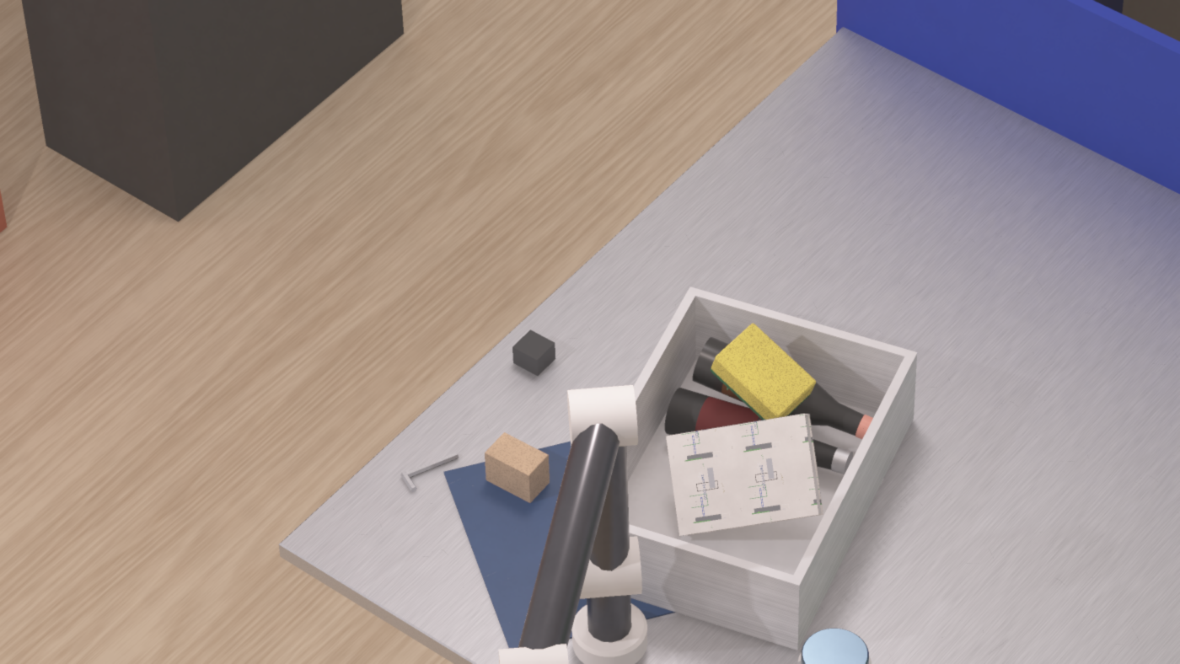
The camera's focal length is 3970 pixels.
[request] the depth at the hex key @ (426, 468)? Reply in plain English.
[reply] Looks like 16.1 ft.
[request] Could you estimate how far the box @ (517, 467) is from the camera? Reply in plain English.
[reply] It's about 15.8 ft away.
[request] How far is the sponge @ (762, 374) from me, looking through this camera? Reply in plain English.
[reply] The camera is 15.8 ft from the sponge @ (762, 374).
[request] how far apart the spot at (608, 442) and the hex key @ (426, 468)
Reply in plain English.
[reply] My estimate is 1.8 ft.
